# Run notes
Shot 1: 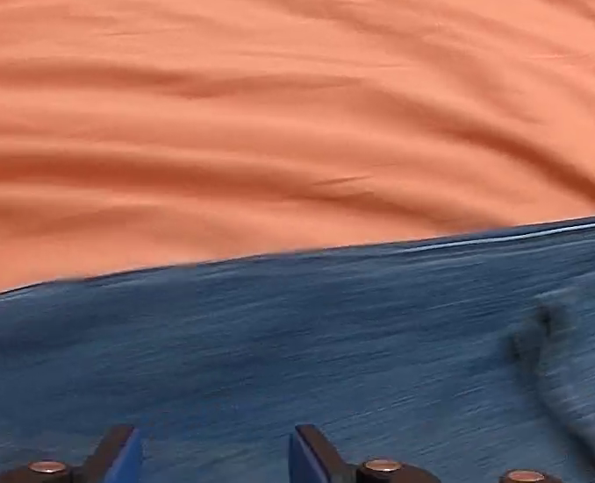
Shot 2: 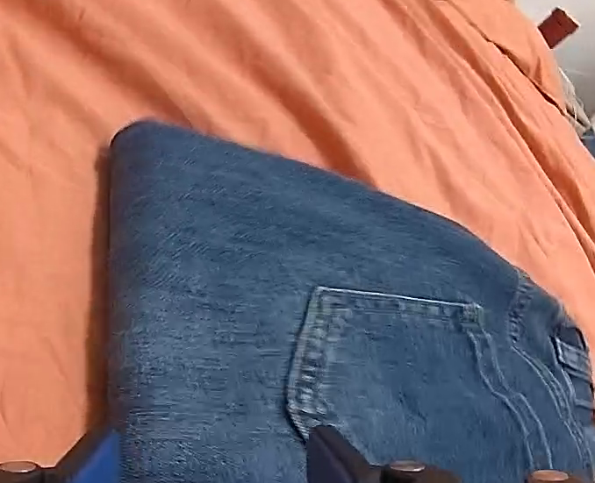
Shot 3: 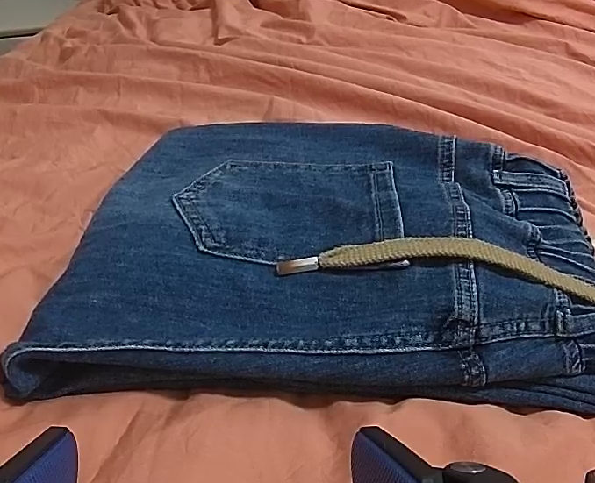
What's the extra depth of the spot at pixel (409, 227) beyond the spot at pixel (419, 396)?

5.2 centimeters

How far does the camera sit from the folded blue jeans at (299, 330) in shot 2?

24.4 centimeters

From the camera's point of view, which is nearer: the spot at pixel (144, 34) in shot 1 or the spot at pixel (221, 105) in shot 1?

the spot at pixel (221, 105) in shot 1

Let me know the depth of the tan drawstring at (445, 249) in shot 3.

34.8 centimeters

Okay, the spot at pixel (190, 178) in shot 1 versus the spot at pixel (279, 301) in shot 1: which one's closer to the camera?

the spot at pixel (279, 301) in shot 1

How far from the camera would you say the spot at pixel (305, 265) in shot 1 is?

31.3 centimeters

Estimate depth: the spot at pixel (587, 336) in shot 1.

32.8 centimeters

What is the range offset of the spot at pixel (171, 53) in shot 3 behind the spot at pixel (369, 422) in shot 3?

35.6 centimeters

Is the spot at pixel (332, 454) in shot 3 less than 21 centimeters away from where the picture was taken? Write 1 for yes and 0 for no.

0

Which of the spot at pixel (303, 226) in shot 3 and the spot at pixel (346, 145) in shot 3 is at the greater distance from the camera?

the spot at pixel (346, 145) in shot 3

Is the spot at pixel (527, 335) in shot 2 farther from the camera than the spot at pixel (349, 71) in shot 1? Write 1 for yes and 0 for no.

0

